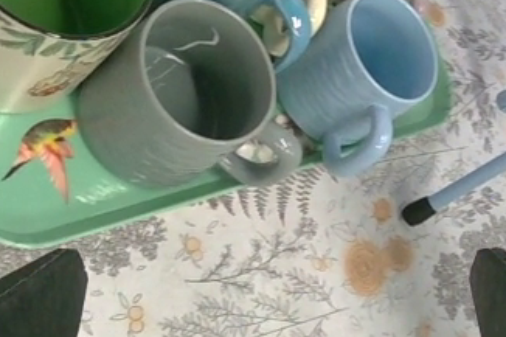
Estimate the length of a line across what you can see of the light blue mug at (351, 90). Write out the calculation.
Physical span ≈ 12.4 cm
Opposite edges: (314, 137), (415, 11)
Span in the image = √((415 − 314)² + (137 − 11)²) = 161 px
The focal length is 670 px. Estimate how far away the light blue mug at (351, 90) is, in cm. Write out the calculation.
Distance = focal length × physical span / span in the image = 670 × 12.4 / 161 = 51.6 cm
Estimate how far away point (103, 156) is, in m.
0.415
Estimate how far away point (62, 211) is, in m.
0.402
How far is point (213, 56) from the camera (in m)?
0.440
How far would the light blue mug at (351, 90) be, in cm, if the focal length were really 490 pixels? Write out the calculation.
Distance = focal length × physical span / span in the image = 490 × 12.4 / 161 = 37.7 cm
